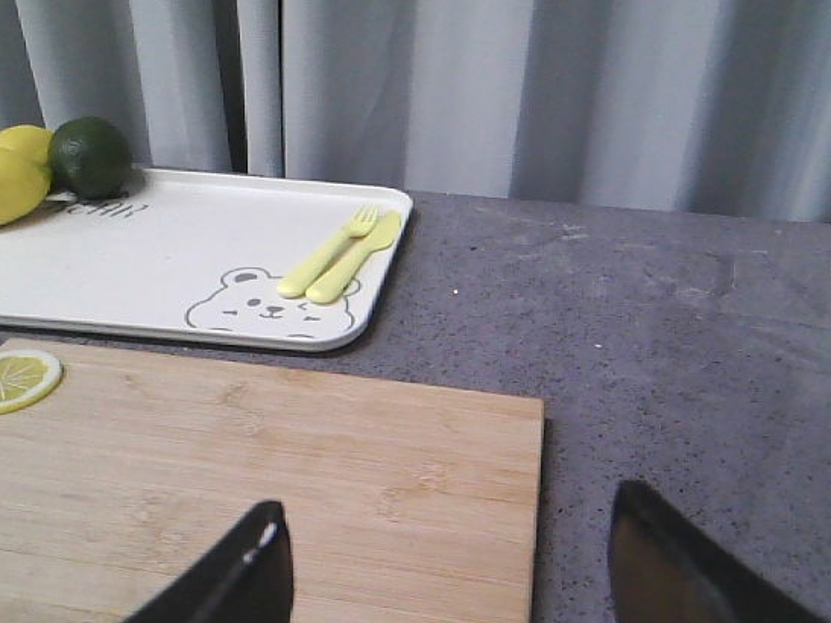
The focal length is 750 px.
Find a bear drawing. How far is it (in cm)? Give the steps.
Pixel: (245, 306)
Edge pixels: (209, 296), (348, 310)
Apparent size = √((348 - 209)² + (310 - 296)²) = 140 px
Physical size ≈ 10.0 cm
Distance from the camera = focal length · physical size / apparent size = 750 · 10.0 / 140 = 53.6 cm
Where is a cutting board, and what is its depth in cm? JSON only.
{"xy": [97, 490], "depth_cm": 35.4}
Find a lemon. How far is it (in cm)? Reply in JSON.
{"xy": [2, 186], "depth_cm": 58.8}
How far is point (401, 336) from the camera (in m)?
0.51
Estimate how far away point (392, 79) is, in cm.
72.0
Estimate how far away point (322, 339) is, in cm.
47.7
